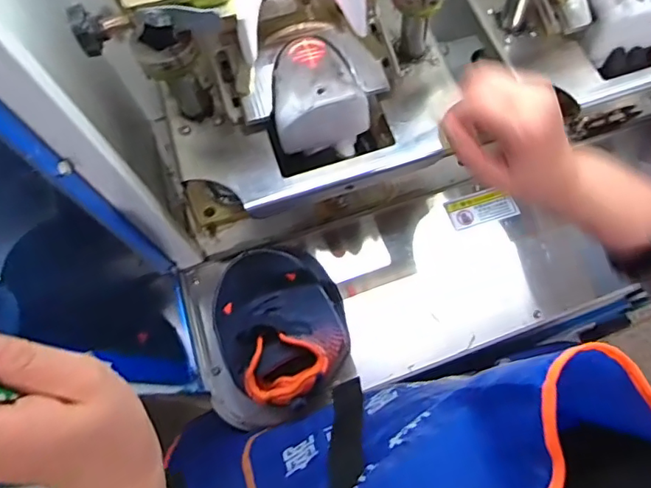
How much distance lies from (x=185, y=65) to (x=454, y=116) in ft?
0.849

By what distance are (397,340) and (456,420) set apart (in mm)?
348

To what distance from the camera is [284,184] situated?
53.2 cm

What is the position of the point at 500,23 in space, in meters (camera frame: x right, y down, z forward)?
(0.210, -0.265, 0.586)

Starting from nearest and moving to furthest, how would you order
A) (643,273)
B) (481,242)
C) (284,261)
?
1. (643,273)
2. (284,261)
3. (481,242)

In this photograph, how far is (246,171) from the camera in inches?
21.25

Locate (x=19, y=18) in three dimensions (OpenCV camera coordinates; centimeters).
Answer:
(-23.1, -17.5, 42.9)

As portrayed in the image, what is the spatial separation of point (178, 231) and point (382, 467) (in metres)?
0.375

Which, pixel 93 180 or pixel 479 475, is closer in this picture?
pixel 479 475

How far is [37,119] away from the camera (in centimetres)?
39.5

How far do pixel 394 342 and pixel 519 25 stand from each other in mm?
433

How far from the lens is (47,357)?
11.17 inches

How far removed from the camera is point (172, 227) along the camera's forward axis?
2.000 feet

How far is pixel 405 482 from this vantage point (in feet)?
1.069

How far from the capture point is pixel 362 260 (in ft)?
2.797

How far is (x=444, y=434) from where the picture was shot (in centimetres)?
34.6

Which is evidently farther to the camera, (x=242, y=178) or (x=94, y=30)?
(x=242, y=178)

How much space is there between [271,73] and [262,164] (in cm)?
9.8

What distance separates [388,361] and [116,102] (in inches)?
18.33

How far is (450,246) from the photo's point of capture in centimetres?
85.8

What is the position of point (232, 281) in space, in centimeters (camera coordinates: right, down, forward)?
(-10.7, 4.3, 65.2)

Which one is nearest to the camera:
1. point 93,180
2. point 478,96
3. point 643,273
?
point 478,96

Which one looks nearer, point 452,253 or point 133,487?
point 133,487
